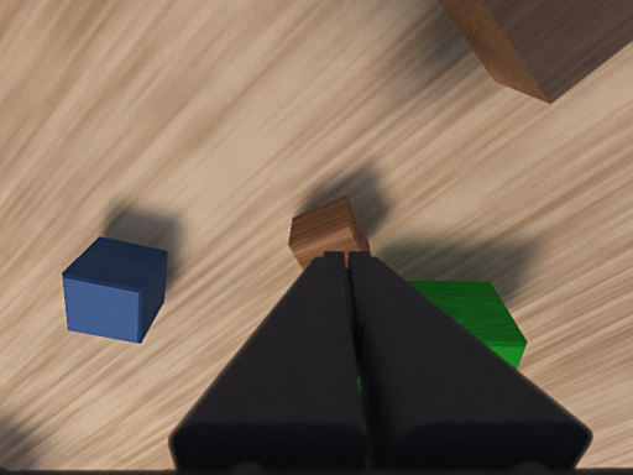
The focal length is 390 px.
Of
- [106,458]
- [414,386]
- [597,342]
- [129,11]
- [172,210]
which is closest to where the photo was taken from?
[414,386]

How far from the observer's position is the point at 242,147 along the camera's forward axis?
0.16 m

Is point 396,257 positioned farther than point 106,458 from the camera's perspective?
No

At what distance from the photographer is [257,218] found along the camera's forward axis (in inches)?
6.88

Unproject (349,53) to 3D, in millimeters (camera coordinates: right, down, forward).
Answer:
(12, -67, 140)

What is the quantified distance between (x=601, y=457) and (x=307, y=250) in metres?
0.27

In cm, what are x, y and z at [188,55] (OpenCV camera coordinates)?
(-4.7, -6.7, 14.1)

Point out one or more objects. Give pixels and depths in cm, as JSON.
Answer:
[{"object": "cube", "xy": [115, 290], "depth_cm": 15.7}, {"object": "block", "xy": [327, 231], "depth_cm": 14.8}]

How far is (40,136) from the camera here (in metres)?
0.16

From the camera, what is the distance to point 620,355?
21.3 centimetres

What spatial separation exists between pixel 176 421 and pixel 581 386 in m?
0.25

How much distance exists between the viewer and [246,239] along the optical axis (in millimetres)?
180

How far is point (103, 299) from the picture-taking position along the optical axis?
159 mm

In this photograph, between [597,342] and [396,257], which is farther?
[597,342]

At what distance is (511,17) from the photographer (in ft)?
0.32

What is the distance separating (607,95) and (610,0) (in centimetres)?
6.3

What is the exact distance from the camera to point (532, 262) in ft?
0.60

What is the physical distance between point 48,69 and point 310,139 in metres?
0.10
